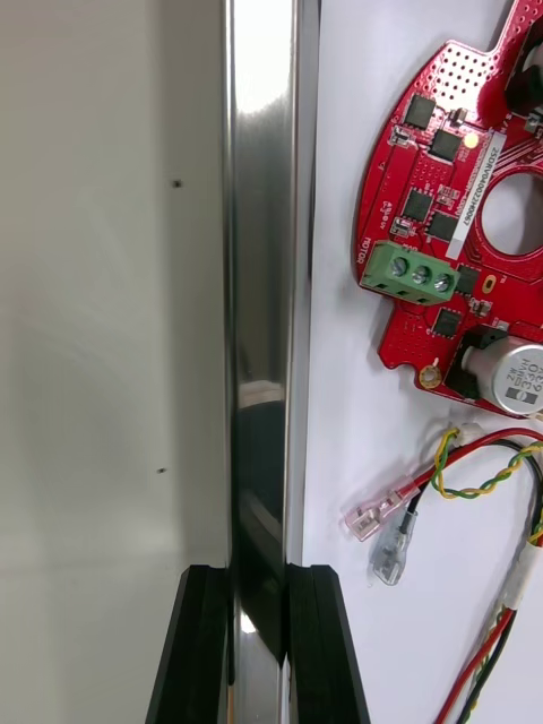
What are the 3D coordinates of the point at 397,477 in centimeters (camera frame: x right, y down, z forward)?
(4.9, 4.2, 16.0)

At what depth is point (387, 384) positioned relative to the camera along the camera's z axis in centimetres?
15.0

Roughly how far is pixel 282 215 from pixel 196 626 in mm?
73

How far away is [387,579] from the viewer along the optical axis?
168mm

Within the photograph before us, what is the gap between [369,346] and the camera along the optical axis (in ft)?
0.478

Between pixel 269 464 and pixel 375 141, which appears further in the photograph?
pixel 375 141

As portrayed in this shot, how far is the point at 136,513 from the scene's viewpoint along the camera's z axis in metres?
0.158

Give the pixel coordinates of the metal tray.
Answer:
(265, 283)

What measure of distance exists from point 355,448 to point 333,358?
0.112 ft

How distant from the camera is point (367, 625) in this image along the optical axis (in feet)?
0.582

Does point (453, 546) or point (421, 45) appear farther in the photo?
point (453, 546)

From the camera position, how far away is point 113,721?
0.608 ft

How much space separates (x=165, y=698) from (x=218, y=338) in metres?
0.096

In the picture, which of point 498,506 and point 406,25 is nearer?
point 406,25

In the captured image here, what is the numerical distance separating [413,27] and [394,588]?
19.0 cm

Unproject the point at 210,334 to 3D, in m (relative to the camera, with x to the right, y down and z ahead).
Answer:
(-0.016, -0.009, 0.142)

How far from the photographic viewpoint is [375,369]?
14.8 cm

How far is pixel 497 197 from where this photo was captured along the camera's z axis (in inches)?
5.46
